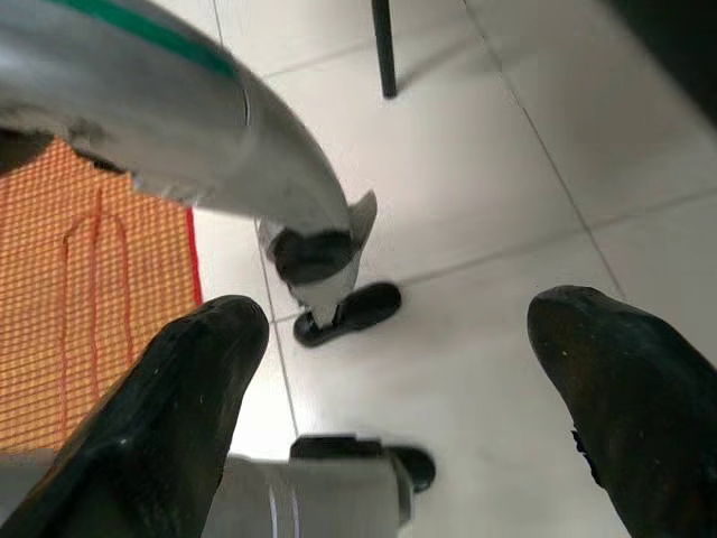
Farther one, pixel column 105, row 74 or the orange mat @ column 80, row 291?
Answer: The orange mat @ column 80, row 291.
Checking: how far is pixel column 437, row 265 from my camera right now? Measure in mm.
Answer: About 752 millimeters.
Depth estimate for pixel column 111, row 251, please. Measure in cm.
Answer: About 87.2 centimeters.
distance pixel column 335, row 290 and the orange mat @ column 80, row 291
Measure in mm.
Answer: About 630 millimeters.
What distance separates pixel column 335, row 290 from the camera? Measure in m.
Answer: About 0.459 meters.
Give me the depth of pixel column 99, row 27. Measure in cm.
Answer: About 19.2 centimeters.
